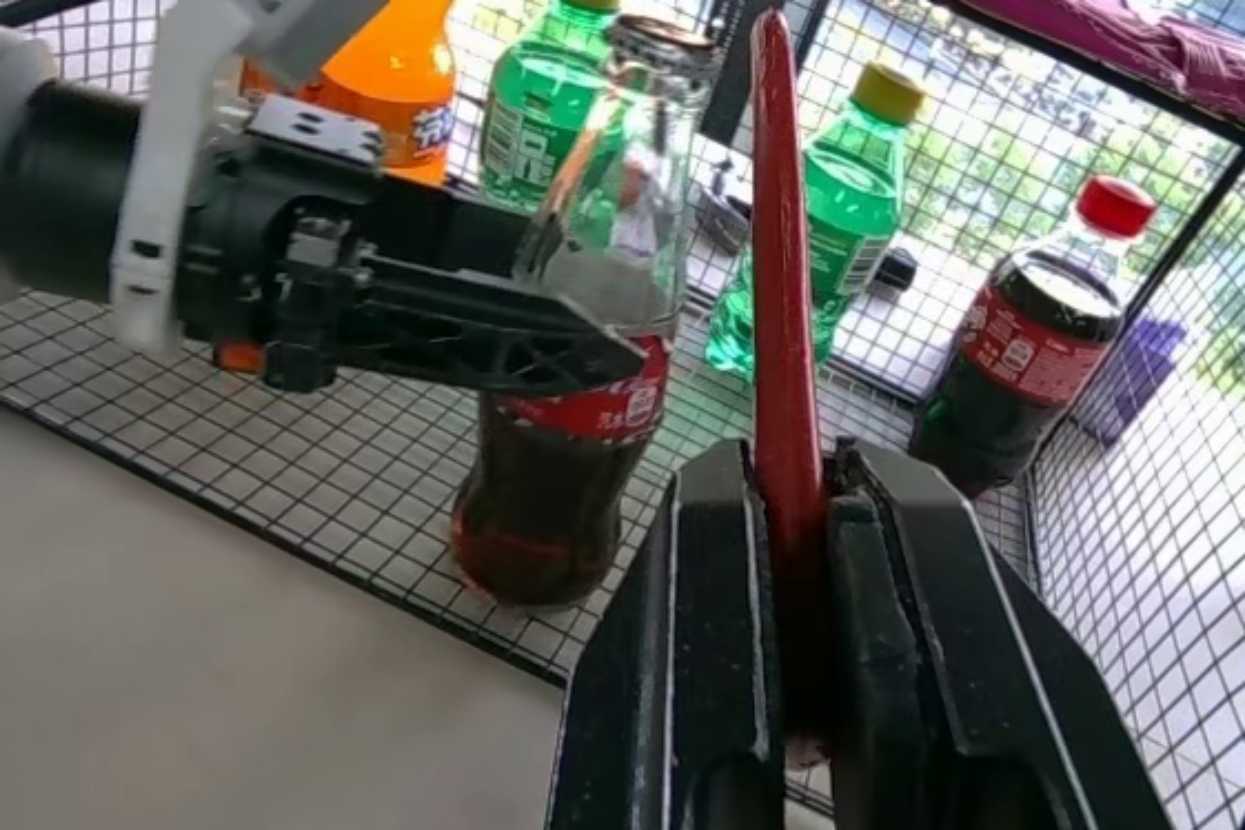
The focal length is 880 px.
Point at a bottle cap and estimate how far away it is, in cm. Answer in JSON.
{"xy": [1117, 207], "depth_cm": 35.2}
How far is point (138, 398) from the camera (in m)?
0.291
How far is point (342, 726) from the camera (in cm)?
23.4
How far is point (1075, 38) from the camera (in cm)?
19.2
